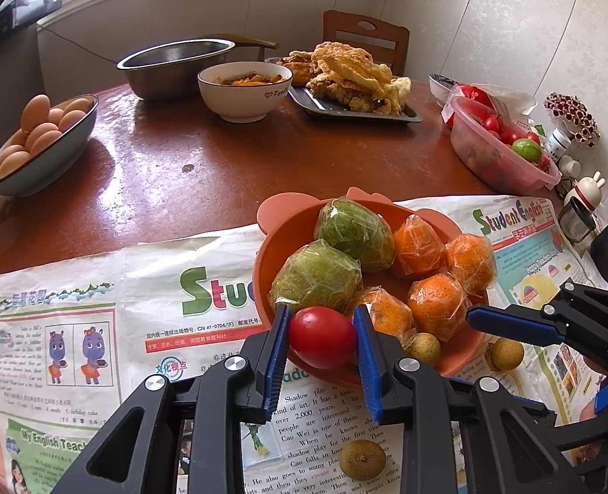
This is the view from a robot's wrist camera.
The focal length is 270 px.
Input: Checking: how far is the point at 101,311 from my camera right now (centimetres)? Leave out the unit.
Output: 13.4
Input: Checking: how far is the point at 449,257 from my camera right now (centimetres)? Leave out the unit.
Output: 15.5
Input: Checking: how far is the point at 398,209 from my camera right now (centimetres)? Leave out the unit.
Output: 19.5
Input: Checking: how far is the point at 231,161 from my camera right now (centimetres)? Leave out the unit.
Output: 24.5
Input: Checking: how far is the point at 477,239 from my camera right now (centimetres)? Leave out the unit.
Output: 14.6
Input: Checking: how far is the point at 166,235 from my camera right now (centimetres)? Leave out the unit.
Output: 18.3
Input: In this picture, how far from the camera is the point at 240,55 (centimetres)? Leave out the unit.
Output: 87.6
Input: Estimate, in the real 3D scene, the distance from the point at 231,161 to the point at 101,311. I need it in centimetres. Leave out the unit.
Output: 17.7
